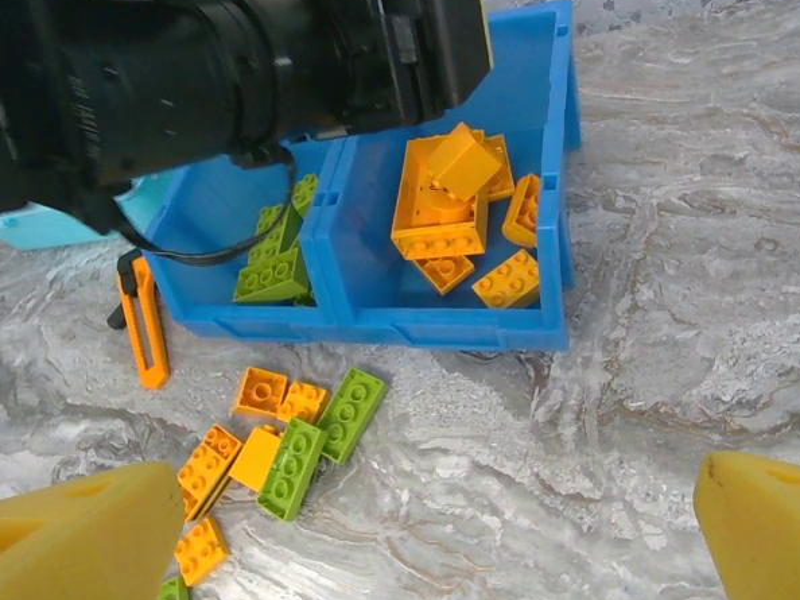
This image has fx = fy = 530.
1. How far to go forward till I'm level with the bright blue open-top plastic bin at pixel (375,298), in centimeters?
27.7
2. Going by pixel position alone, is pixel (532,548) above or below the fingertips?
below
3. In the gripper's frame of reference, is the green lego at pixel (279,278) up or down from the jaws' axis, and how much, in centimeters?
10.6 down
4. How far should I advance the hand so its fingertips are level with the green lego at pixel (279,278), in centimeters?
31.5
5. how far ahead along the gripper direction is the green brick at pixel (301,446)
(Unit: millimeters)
217
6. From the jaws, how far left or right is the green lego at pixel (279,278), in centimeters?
12.3 left
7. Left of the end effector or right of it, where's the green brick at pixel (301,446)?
left
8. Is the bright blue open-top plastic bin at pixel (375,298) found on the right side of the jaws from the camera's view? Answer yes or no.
no
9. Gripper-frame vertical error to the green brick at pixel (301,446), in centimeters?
19.2 down
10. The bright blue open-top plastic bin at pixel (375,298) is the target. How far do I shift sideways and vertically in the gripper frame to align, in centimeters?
4.2 left / 10.4 down
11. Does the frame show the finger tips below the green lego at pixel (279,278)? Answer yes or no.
yes
